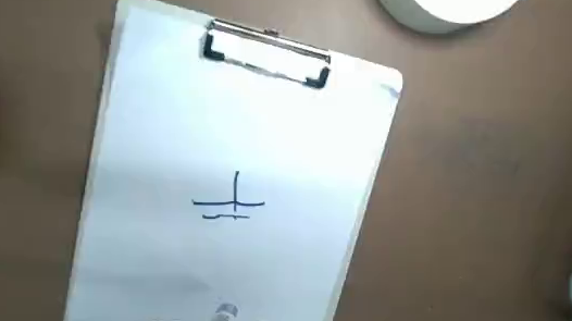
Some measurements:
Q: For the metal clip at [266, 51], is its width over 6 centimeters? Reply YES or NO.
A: NO
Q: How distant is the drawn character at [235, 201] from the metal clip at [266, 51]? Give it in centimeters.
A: around 11.4 centimeters
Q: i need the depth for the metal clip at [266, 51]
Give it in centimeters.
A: around 30.8 centimeters
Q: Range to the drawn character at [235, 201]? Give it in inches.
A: around 13.1 inches
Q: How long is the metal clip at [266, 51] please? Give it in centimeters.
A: around 9.5 centimeters
